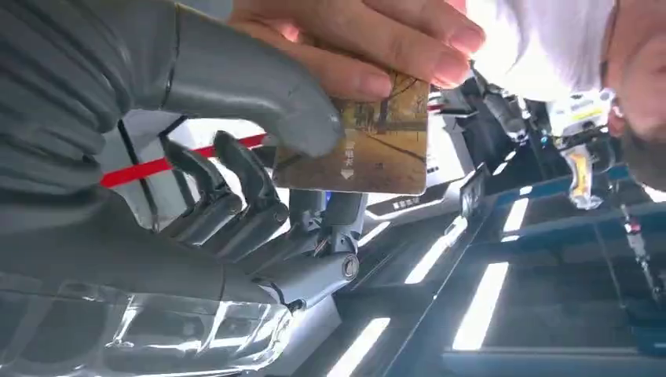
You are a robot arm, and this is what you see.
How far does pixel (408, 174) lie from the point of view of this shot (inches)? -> 4.7in
